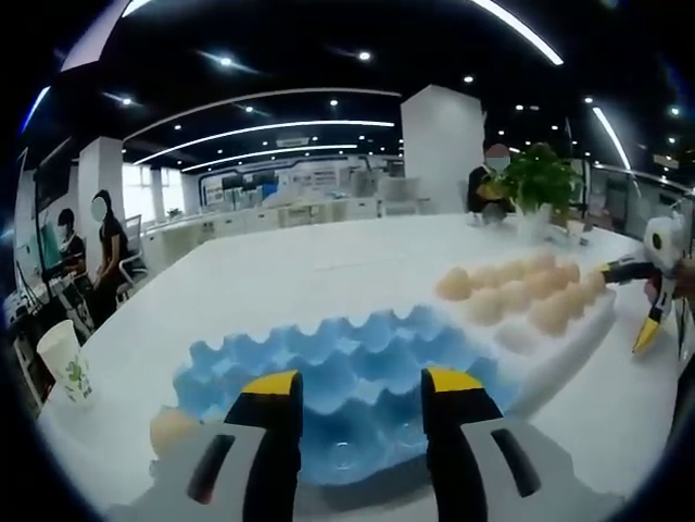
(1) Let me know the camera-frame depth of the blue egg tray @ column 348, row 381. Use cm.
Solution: Looks like 14.2 centimeters.
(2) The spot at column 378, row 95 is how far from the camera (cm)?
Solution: 347.4 centimeters, roughly.
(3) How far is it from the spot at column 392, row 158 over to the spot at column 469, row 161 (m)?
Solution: 2.647 meters
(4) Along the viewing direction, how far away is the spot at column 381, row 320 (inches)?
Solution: About 8.3 inches.
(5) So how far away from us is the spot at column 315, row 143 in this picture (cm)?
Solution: Somewhere near 488.3 centimeters.
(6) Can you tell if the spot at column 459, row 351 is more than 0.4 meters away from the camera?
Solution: no
